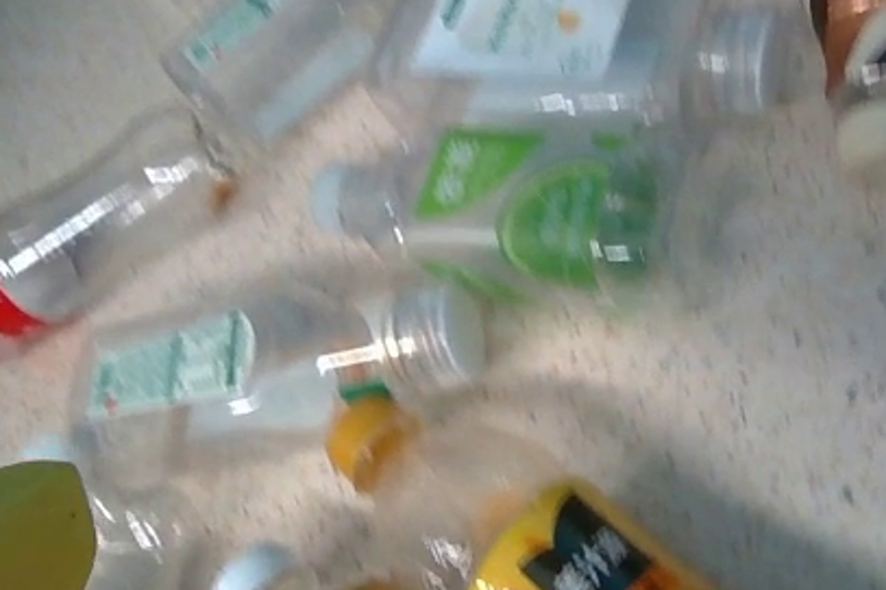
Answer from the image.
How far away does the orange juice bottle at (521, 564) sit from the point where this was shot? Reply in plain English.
The camera is 22.9 centimeters from the orange juice bottle at (521, 564).

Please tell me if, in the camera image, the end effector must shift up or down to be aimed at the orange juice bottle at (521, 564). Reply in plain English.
Shift down, then it points at the orange juice bottle at (521, 564).

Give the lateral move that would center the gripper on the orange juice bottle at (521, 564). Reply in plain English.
Approximately 0.5 centimeters right.

